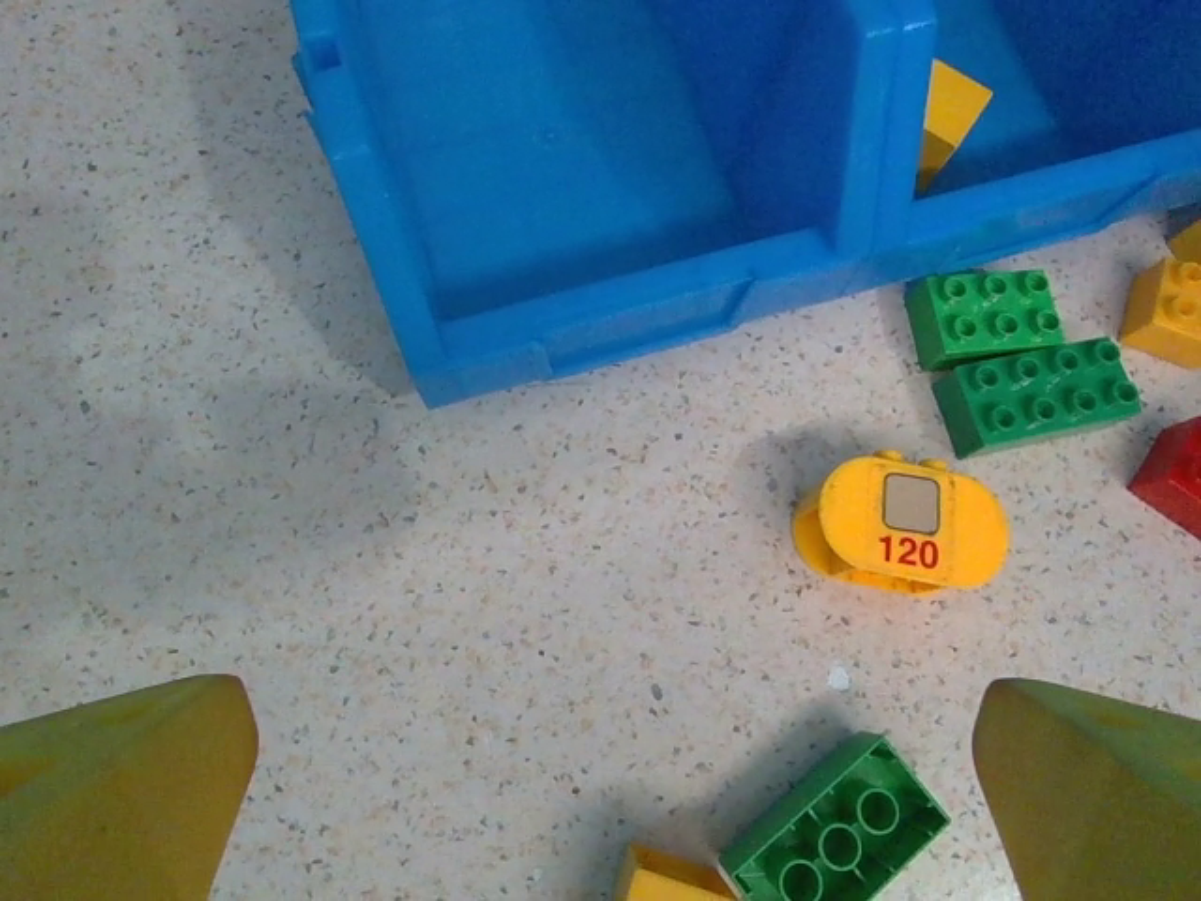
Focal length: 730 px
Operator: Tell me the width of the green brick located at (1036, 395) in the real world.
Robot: about 1.3 in
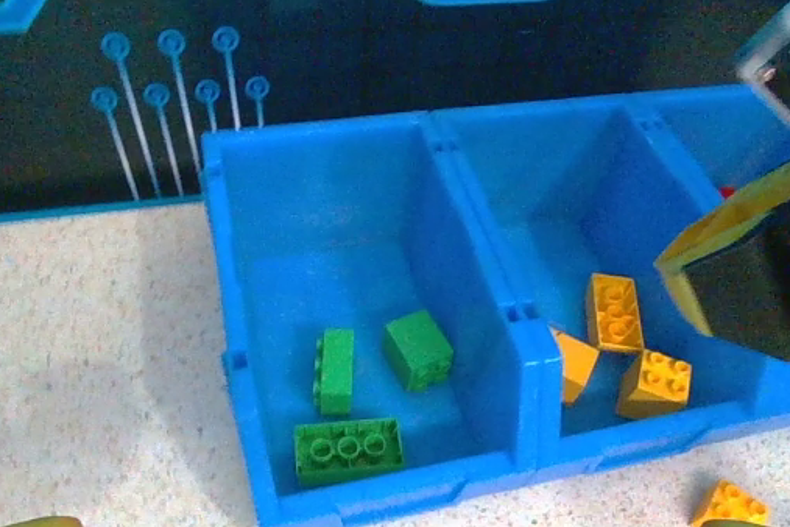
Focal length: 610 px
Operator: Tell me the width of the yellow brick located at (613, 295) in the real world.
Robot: about 1.5 in
